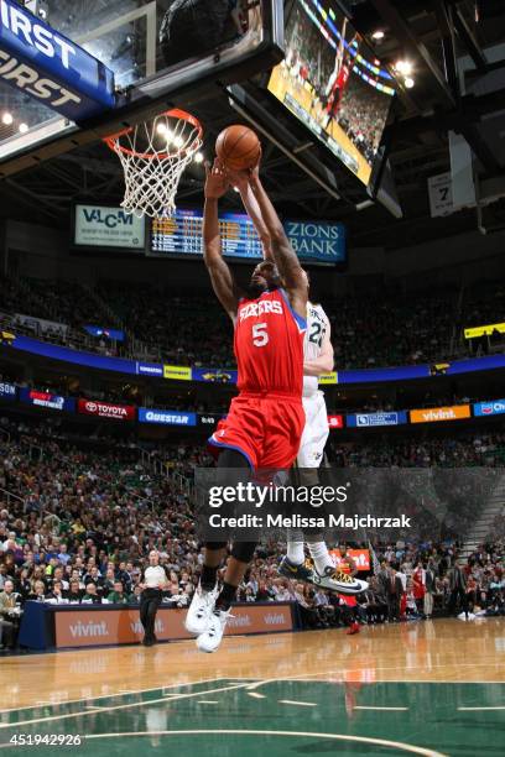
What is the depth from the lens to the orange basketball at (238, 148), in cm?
350.6
